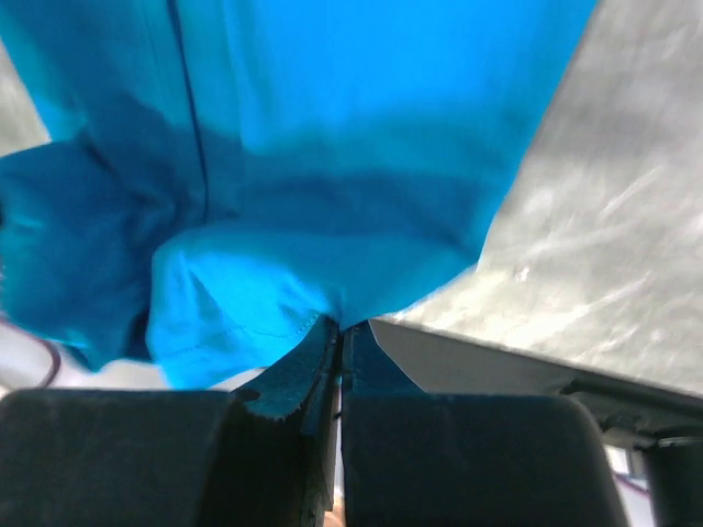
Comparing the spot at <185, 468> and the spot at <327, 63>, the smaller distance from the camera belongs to the spot at <185, 468>.
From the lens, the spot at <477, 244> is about 20.9 centimeters away.
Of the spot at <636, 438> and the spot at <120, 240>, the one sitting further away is the spot at <636, 438>.
